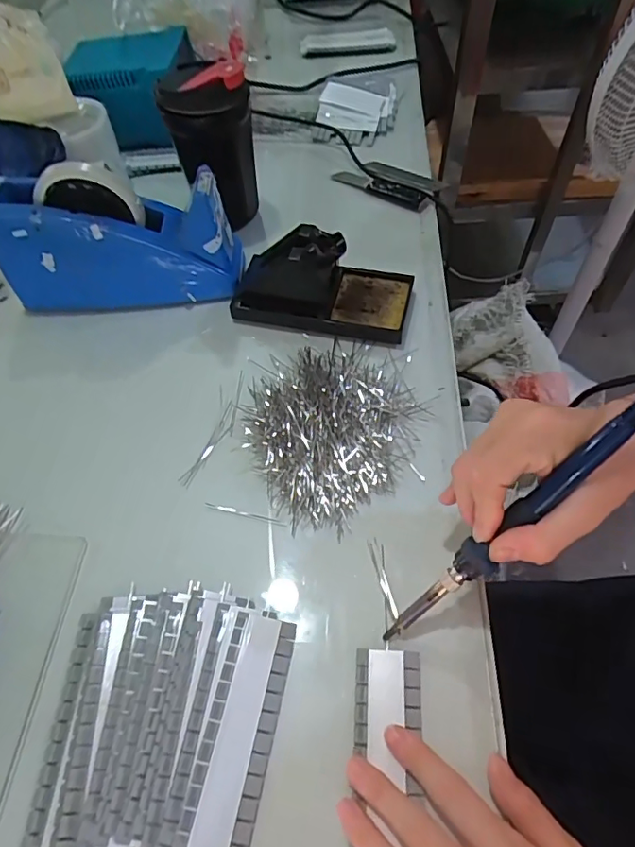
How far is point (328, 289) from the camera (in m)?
0.436
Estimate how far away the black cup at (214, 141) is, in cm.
52.4
